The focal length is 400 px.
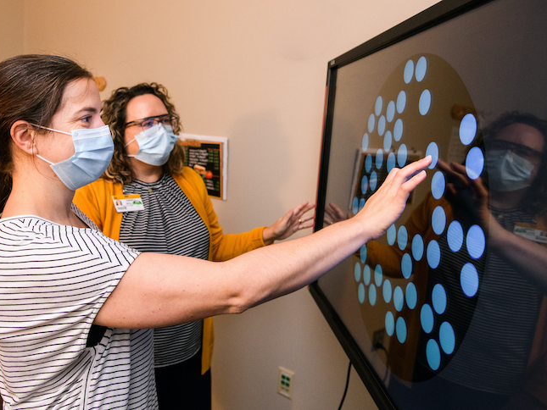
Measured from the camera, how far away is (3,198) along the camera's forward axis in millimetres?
1048

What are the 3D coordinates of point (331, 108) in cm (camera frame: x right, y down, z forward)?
(20, -33, 137)

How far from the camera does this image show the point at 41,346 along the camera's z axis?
0.81 m

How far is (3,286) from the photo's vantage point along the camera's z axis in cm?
76

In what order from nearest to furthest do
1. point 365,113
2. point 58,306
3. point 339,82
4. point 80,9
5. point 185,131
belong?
point 58,306, point 365,113, point 339,82, point 185,131, point 80,9

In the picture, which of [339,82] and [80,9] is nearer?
[339,82]

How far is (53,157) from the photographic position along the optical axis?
904 millimetres

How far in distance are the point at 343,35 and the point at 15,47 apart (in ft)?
9.25

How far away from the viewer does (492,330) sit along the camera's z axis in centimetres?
58

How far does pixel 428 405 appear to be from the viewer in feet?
2.38

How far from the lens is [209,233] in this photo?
161 centimetres

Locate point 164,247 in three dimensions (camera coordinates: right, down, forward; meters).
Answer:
(-0.40, 0.16, 1.43)

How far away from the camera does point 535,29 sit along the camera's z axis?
1.73ft

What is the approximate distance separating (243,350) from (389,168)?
146 centimetres

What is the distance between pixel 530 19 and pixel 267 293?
0.60 m

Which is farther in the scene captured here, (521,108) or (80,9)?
(80,9)

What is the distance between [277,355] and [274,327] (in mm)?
135

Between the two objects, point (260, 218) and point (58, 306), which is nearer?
point (58, 306)

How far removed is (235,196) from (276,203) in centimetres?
27

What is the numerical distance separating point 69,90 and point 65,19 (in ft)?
7.54

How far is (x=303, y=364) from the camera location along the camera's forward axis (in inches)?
71.8

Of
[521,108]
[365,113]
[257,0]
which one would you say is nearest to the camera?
[521,108]

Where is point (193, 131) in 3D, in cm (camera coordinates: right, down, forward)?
(-42, -39, 209)
